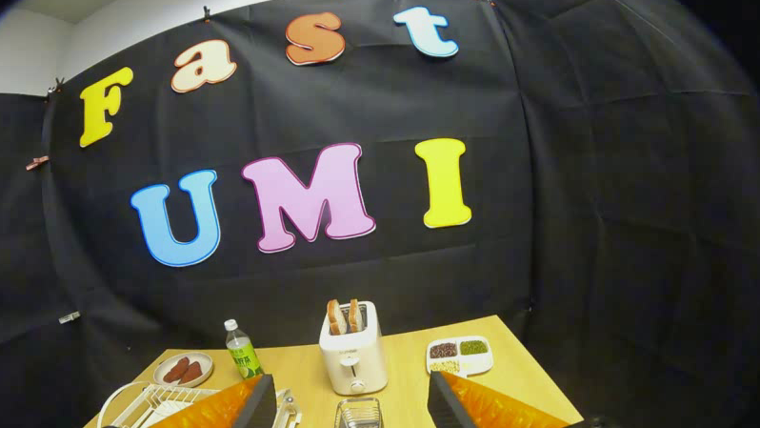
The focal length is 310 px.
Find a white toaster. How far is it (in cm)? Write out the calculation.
Pixel: (351, 352)
Edge pixels: (321, 354), (380, 344)
Span in pixels = √((380 − 321)² + (354 − 344)²) = 60 px
Real span ≈ 11.7 cm
Depth = focal length × real span / span in pixels = 310 × 11.7 / 60 = 60.5 cm
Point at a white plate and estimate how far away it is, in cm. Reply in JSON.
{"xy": [195, 356], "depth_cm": 83.4}
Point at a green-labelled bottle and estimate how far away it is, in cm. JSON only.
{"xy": [237, 339], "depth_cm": 66.3}
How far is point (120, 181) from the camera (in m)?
0.812
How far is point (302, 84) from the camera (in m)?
0.810
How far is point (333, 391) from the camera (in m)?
0.649
